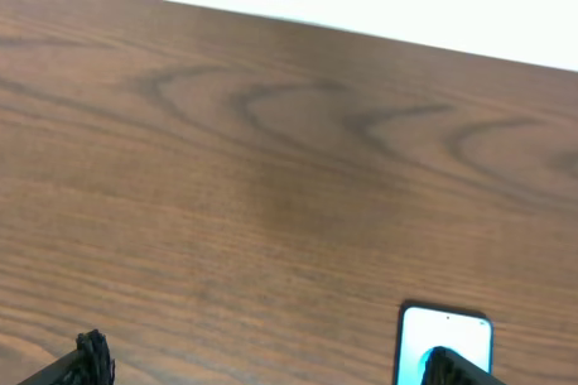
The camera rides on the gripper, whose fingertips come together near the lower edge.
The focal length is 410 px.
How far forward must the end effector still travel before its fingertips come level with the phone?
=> Around 19 cm forward.
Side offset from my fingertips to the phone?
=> I'd say 14 cm to the right.
